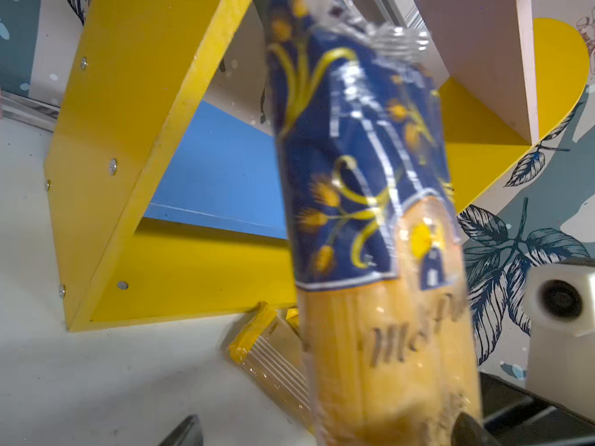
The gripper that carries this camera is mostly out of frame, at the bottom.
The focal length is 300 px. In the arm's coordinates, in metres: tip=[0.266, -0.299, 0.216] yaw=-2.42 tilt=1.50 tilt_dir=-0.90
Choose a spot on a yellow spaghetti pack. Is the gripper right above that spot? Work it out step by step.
Yellow spaghetti pack: pixel (384, 326)
Spot straight below the gripper: (323, 428)
Gap right in the image ≈ -0.006 m, after correcting for the viewing angle (in raw pixels, the point is right of the landing spot)
Gap up in the image ≈ 0.010 m
Image right, in the arm's axes = (cos(yaw), sin(yaw)) = (cos(-2.42), sin(-2.42)) = (-0.751, -0.661)
Image up, in the arm's axes = (-sin(yaw), cos(yaw)) = (0.661, -0.751)
Move = gap right × image right + gap up × image up = -0.006 × (-0.751, -0.661) + 0.010 × (0.661, -0.751) = (0.011, -0.004) m
Target = tip + move = (0.266, -0.299) + (0.011, -0.004) = (0.277, -0.303) m
Length of the move = √(0.011² + (-0.004)²) = 0.012 m
Lined up (within 0.02 m)? 0.012 < 0.02, so yes
